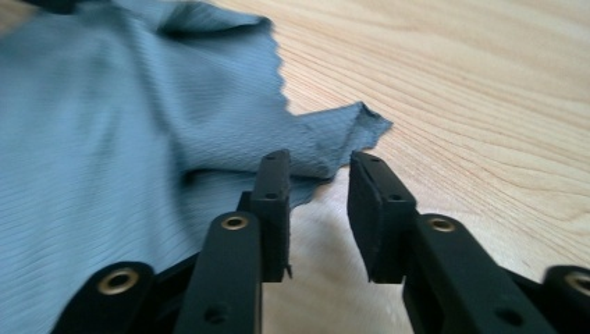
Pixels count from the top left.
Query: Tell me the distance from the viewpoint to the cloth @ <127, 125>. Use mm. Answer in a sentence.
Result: The range from the camera to the cloth @ <127, 125> is 142 millimetres.
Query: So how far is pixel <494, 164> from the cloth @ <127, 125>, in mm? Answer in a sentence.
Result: Going straight from pixel <494, 164> to the cloth @ <127, 125> covers 171 millimetres.
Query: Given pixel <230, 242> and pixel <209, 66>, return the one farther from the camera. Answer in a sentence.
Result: As for pixel <230, 242> and pixel <209, 66>, the farther away is pixel <209, 66>.
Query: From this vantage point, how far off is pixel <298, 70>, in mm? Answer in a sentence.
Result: Pixel <298, 70> sits 161 millimetres from the camera.
